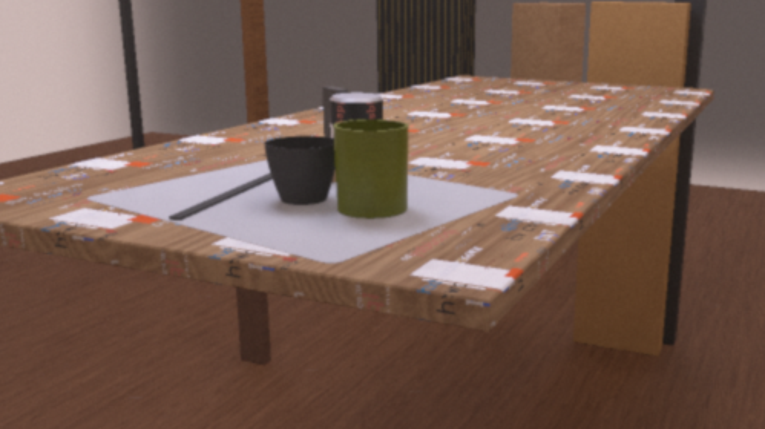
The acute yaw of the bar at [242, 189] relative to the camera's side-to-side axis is 70 degrees.
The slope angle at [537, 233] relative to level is 0 degrees.
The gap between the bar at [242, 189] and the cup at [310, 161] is 5.6 cm.
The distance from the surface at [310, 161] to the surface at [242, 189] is 13.6 cm.
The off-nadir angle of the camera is 75 degrees.
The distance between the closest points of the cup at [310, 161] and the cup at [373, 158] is 1.2 cm.
